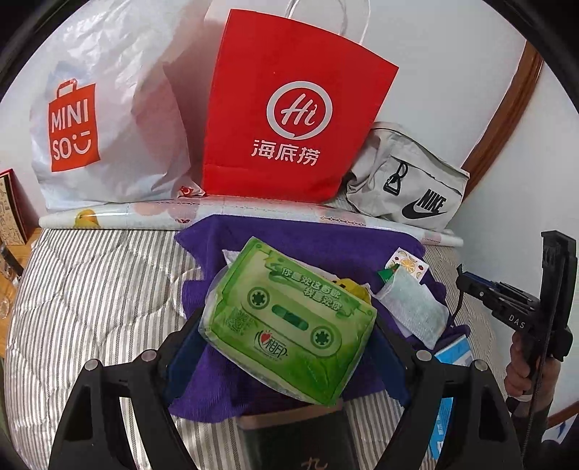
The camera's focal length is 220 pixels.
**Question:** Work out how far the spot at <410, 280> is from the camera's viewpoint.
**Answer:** 269 millimeters

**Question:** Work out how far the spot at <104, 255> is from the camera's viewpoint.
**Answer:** 208 millimeters

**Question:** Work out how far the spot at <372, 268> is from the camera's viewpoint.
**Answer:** 324 millimeters

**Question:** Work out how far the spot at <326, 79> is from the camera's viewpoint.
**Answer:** 209 millimeters

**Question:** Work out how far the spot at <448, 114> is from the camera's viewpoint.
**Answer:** 361 millimeters

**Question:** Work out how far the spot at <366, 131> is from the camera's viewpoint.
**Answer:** 280 millimeters

